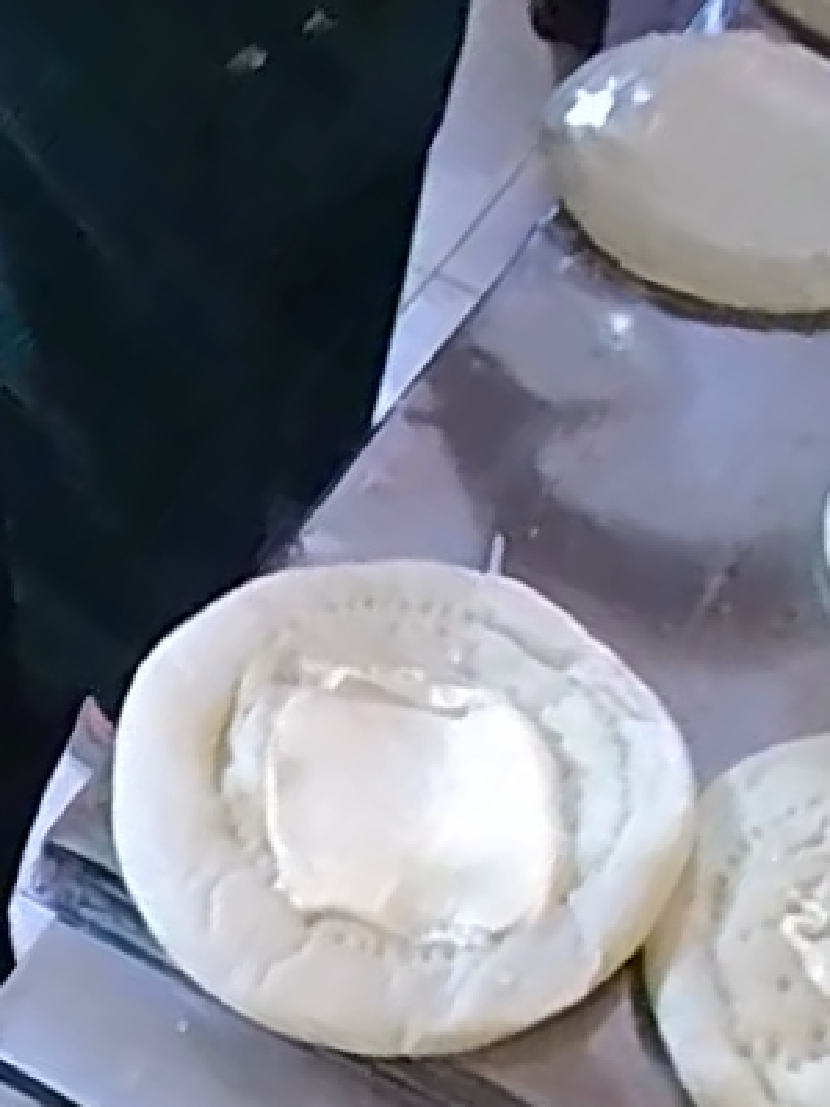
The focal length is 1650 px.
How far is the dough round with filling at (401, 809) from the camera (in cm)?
58.5
